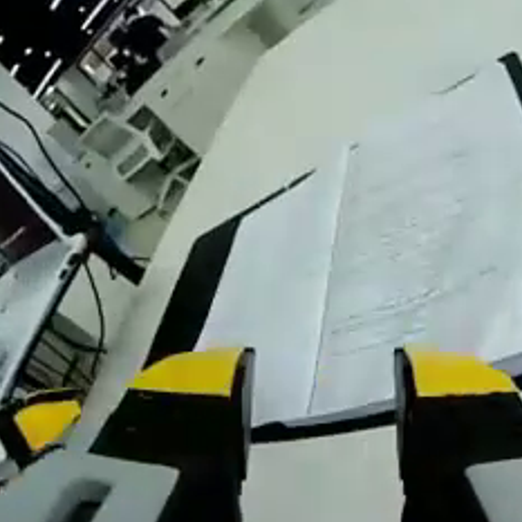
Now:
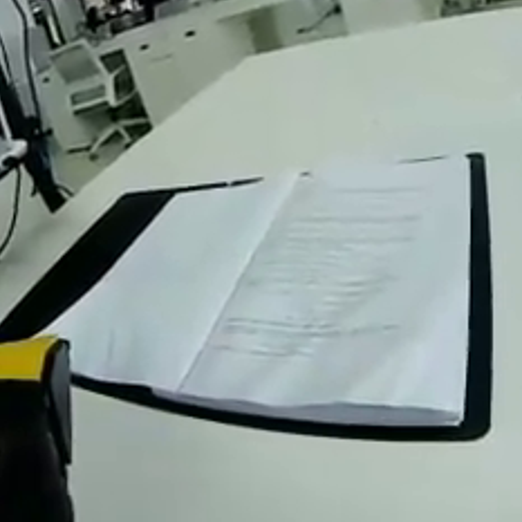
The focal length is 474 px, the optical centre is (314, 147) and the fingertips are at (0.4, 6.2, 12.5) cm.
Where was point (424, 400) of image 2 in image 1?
out of view
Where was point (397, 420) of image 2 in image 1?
out of view
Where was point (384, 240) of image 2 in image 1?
[452, 182]
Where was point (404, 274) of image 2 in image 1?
[484, 209]
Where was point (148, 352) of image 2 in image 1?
[270, 386]
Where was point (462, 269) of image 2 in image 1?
out of view
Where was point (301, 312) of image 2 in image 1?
[398, 288]
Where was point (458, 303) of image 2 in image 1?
out of view
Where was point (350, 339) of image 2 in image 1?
[457, 297]
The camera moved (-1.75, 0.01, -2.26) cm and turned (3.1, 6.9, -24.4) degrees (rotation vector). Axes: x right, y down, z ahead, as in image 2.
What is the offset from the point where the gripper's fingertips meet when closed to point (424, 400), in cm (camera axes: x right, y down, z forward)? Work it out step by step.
In image 1: out of view, so can't triangulate
Estimated depth ≈ 22.9 cm
Right of the camera ≈ 6.0 cm
Down from the camera ≈ 13.9 cm
Offset = (right, down, depth) − fingertips = (6.0, 13.9, 22.9) − (0.4, 6.2, 12.5) = (5.6, 7.7, 10.4) cm
Between the fingers? no
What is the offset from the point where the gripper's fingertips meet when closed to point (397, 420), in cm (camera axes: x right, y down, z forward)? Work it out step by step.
In image 1: out of view, so can't triangulate
Estimated depth ≈ 23.2 cm
Right of the camera ≈ 4.7 cm
Down from the camera ≈ 15.4 cm
Offset = (right, down, depth) − fingertips = (4.7, 15.4, 23.2) − (0.4, 6.2, 12.5) = (4.3, 9.2, 10.7) cm
Between the fingers? no
